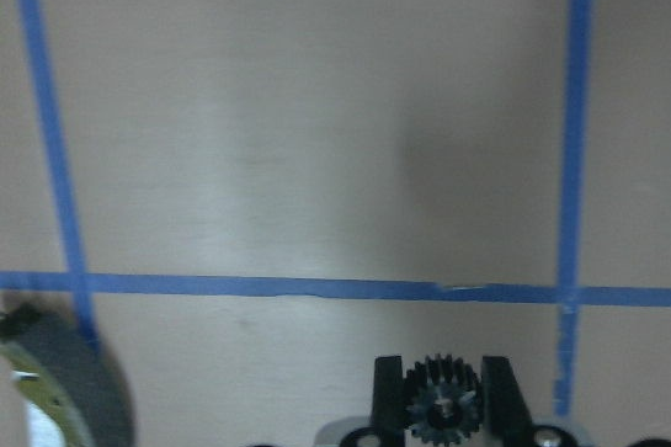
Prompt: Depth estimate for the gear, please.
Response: Approx. 14.1 cm.

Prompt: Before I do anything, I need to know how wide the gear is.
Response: Approx. 1.7 cm.

